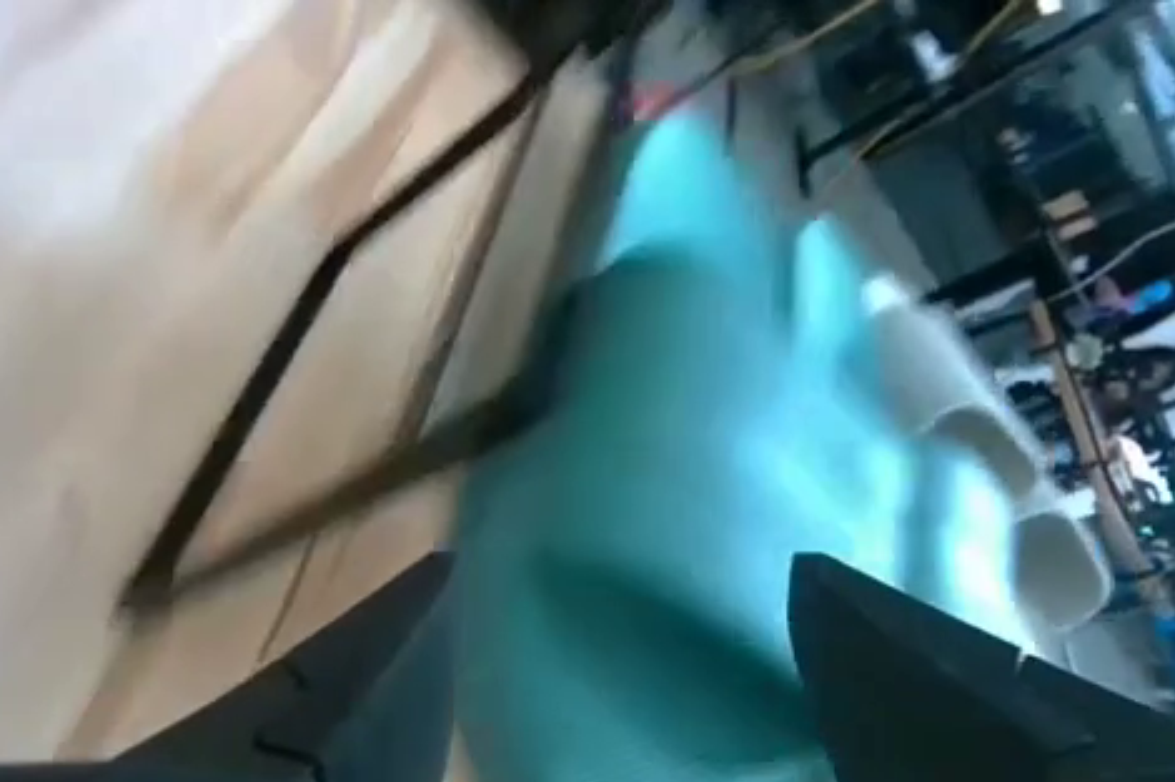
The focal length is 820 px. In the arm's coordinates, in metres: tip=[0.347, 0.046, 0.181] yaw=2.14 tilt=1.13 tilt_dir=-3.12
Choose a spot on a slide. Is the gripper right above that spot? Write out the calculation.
Slide: pixel (625, 500)
Going straight down, the gripper lands at: (63, 748)
Gap right in the picture ≈ 0.020 m
Gap up in the picture ≈ 0.026 m
Picture right, in the arm's axes = (cos(yaw), sin(yaw)) = (cos(2.14), sin(2.14)) = (-0.539, 0.842)
Picture up, in the arm's axes = (-sin(yaw), cos(yaw)) = (-0.842, -0.539)
Move = gap right * picture right + gap up * picture up = 0.020 * (-0.539, 0.842) + 0.026 * (-0.842, -0.539) = (-0.033, 0.003) m
New position = tip + move = (0.347, 0.046) + (-0.033, 0.003) = (0.314, 0.049) m
Distance to move = sqrt((-0.033)^2 + 0.003^2) = 0.033 m
Lined up (within 0.02 m)? 0.033 >= 0.02, so no
